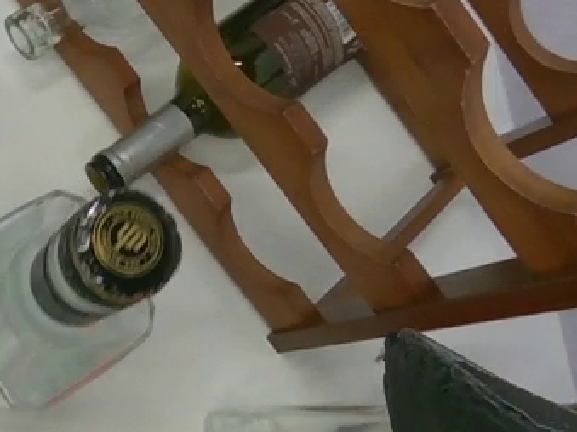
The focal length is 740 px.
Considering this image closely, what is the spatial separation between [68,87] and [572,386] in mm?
475

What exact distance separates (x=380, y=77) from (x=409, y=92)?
30.6cm

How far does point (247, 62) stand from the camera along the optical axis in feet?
1.556

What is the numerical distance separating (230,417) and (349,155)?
0.224 metres

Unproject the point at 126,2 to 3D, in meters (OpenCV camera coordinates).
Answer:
(-0.103, -0.135, 0.463)

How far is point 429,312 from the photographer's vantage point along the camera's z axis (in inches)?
14.78

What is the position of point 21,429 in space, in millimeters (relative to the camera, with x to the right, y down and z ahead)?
(-157, 125, 408)

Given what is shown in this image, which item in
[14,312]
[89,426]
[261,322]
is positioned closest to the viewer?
[14,312]

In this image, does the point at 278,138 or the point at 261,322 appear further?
the point at 261,322

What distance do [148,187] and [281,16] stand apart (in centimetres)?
13.9

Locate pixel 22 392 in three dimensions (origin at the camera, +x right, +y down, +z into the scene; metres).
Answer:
(-0.091, 0.060, 0.238)

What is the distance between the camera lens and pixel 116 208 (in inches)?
7.02

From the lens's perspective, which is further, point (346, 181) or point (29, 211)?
point (346, 181)

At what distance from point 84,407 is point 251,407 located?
0.376 ft

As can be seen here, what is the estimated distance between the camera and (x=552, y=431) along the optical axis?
9.6 cm

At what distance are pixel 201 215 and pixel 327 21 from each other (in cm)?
14.8

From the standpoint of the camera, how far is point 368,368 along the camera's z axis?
0.543 meters

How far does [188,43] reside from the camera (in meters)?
0.381

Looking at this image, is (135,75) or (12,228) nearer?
(12,228)

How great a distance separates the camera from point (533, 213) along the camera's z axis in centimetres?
30.6

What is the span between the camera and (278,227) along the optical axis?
534mm

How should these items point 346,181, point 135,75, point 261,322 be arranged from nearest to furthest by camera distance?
point 135,75, point 261,322, point 346,181

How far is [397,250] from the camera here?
39.4 centimetres
